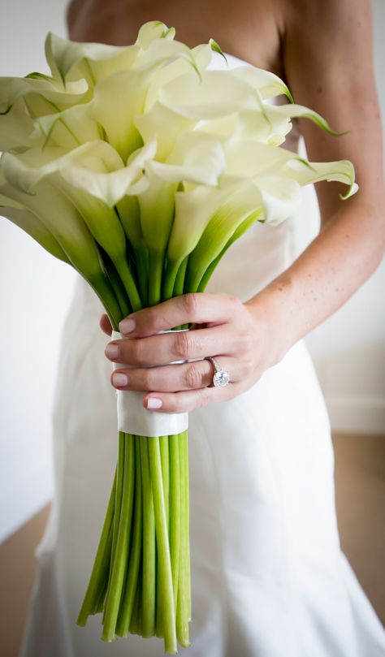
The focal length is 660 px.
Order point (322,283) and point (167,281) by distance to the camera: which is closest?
Going with point (167,281).
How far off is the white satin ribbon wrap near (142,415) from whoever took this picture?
Somewhere near 0.42 metres.
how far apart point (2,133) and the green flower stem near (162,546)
Straight line: 0.27 metres.
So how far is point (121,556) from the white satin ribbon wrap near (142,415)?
Close to 0.10 metres.
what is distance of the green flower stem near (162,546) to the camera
0.43 metres, roughly.
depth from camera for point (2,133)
Looks like 0.38 metres.
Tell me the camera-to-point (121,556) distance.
It's 0.43 metres away.
